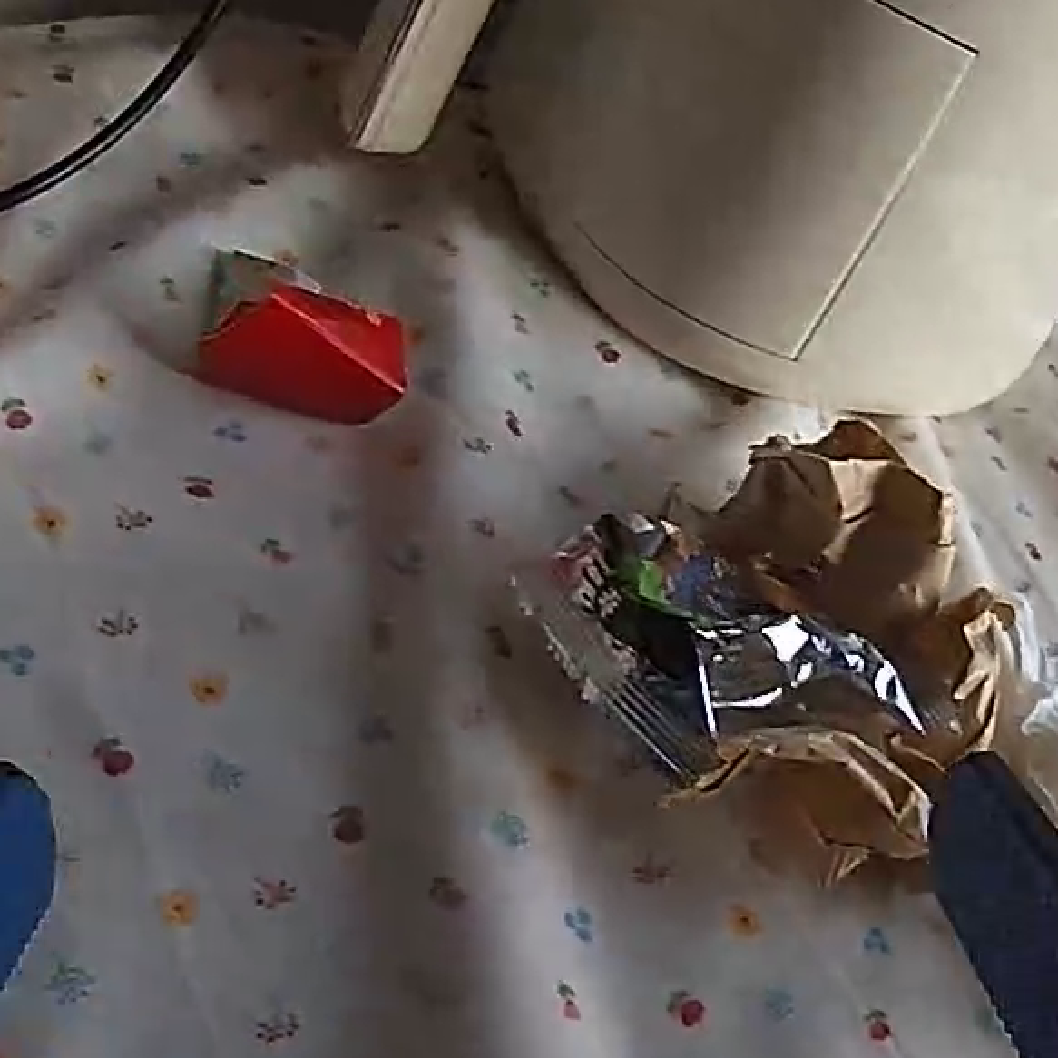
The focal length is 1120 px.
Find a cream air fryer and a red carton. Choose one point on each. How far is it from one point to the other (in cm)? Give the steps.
Cream air fryer: pixel (868, 22), depth ≈ 25.5 cm
Red carton: pixel (303, 347), depth ≈ 25.7 cm
Offset across the image ≈ 16.2 cm
Depth offset = 25.7 − 25.5 = 0.2 cm
Distance = √(offset across the image² + depth offset²) = √(16.2² + 0.2²) = 16.2 cm
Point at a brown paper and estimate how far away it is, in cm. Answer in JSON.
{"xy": [850, 503], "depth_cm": 23.4}
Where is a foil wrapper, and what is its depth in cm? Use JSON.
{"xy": [705, 666], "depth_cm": 21.7}
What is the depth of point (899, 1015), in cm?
20.8
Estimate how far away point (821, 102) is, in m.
0.272
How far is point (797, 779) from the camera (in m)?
0.211
